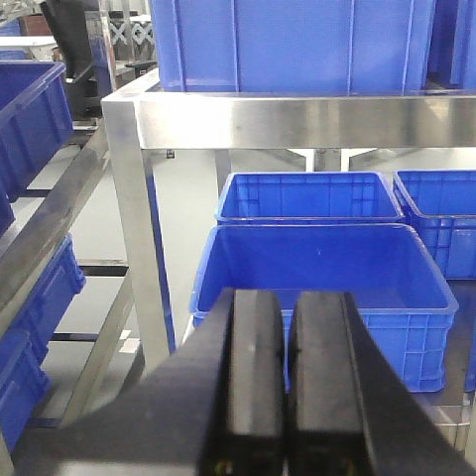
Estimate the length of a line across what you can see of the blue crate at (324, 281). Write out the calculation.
Physical span ≈ 45.3 cm
Edges: (206, 245), (453, 321)
Apparent span = √((453 − 206)² + (321 − 245)²) = 258 px
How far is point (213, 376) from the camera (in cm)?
8.0
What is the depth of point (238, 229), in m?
1.015
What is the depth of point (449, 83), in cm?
62.8
